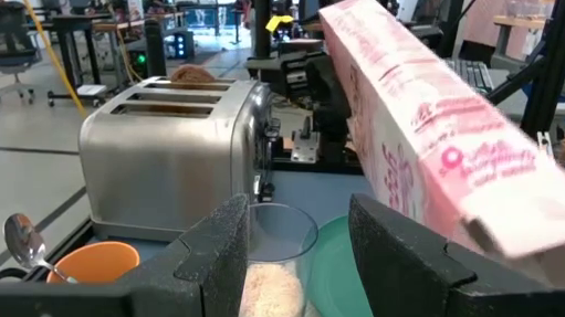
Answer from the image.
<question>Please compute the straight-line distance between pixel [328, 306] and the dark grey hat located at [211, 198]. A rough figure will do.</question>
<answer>I don't see any dark grey hat in this image.</answer>
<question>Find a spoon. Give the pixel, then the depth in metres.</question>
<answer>[20, 241], 0.3 metres</answer>
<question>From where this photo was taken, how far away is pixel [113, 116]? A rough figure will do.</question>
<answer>approximately 0.5 metres</answer>
